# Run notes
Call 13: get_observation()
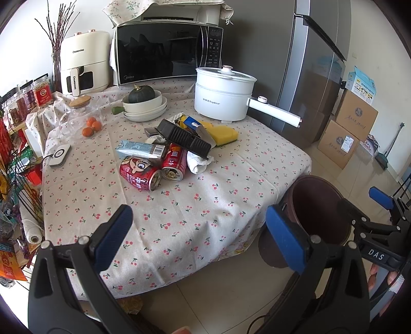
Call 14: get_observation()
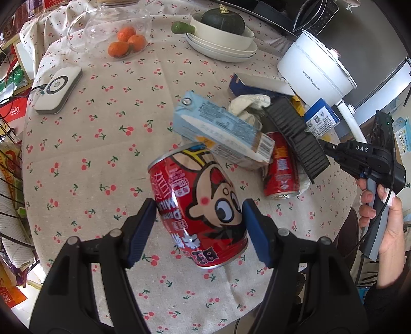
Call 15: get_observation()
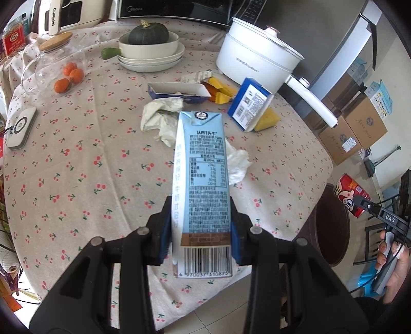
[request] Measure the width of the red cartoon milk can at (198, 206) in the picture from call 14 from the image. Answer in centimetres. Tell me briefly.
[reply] About 5.7 cm.
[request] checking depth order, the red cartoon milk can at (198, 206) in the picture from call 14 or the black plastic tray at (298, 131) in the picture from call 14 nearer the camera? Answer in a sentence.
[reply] The red cartoon milk can is nearer.
